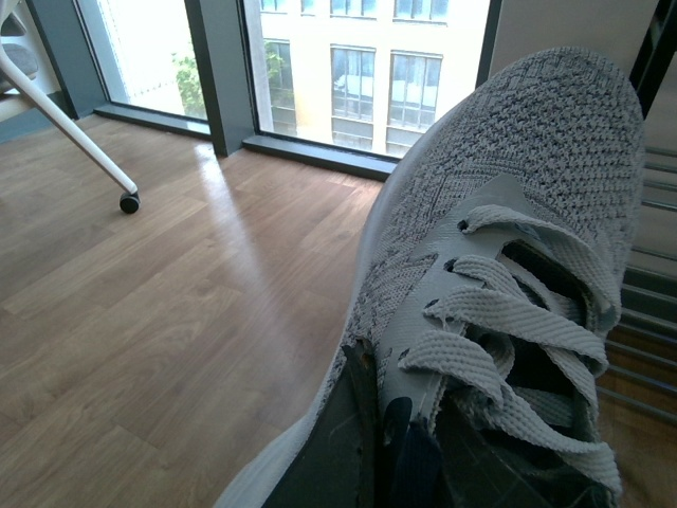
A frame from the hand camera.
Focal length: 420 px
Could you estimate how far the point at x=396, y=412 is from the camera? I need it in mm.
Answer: 73 mm
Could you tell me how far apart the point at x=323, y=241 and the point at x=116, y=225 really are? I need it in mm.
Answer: 621 mm
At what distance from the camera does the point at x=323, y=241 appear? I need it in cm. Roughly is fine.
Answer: 114 cm
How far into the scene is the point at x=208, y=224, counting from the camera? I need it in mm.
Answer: 1223 mm
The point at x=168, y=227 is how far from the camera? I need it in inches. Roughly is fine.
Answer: 48 in
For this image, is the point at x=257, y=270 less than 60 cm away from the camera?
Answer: no
